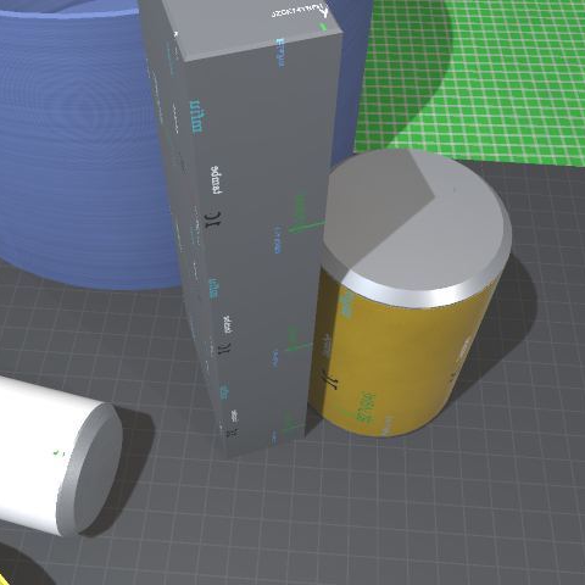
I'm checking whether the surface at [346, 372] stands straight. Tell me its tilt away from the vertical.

about 0°

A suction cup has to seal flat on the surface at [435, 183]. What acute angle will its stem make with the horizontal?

about 90°

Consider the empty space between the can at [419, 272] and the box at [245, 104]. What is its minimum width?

about 0.5cm

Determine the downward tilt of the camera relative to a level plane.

about 55°

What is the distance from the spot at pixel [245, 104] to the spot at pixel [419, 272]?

about 10.4cm

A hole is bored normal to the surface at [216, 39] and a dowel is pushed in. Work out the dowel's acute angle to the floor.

about 90°

